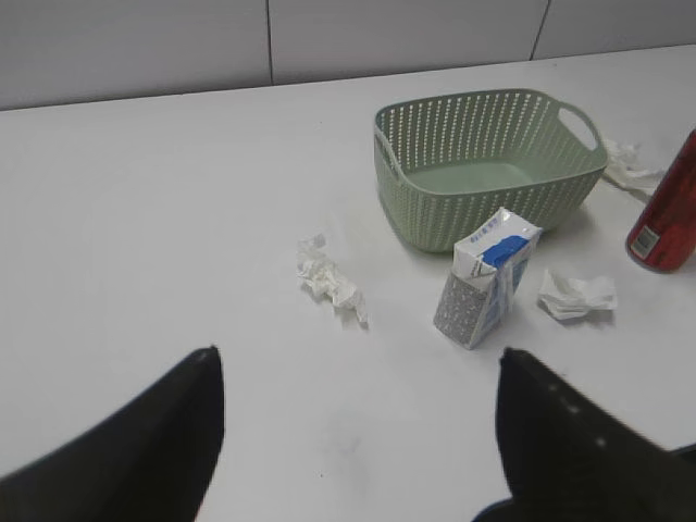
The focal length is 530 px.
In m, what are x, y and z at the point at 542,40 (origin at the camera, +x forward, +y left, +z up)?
(0.825, -0.293, 0.313)

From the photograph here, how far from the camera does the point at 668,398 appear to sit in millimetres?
439

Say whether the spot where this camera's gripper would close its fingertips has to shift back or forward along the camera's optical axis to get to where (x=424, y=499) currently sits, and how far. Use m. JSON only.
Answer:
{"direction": "forward", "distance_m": 0.255}

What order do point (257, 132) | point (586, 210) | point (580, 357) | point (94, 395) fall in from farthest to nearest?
point (257, 132)
point (586, 210)
point (580, 357)
point (94, 395)

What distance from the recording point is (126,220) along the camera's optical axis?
0.549 m

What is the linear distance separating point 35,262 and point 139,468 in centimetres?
50.2

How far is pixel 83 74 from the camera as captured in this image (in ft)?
2.241

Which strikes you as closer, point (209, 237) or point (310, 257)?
point (310, 257)

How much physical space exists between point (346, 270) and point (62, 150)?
371 millimetres

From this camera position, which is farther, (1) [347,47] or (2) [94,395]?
(1) [347,47]

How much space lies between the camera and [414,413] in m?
0.418

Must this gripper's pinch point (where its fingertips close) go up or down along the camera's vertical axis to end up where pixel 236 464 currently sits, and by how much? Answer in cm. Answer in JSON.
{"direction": "down", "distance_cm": 12.5}

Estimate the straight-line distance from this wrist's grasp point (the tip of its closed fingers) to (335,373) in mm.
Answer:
328

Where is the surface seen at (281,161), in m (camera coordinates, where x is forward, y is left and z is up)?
(0.629, 0.083, 0.098)

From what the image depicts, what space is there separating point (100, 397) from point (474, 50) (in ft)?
2.243

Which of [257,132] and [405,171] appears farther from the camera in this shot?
[257,132]

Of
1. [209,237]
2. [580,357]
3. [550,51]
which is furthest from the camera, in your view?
[550,51]

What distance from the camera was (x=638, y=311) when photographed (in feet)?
1.635

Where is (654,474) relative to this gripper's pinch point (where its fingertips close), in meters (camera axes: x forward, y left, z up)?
(-0.049, -0.038, 0.002)

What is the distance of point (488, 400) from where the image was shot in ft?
1.406

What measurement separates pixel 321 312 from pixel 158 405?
39.0cm

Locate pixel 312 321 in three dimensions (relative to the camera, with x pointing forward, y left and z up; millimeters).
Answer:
(473, 34, -68)

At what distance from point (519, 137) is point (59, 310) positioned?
51.0 cm

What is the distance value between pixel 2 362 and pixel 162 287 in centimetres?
13.4

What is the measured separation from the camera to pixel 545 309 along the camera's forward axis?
49.5cm

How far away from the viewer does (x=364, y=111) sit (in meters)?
0.711

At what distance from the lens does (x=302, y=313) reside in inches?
18.84
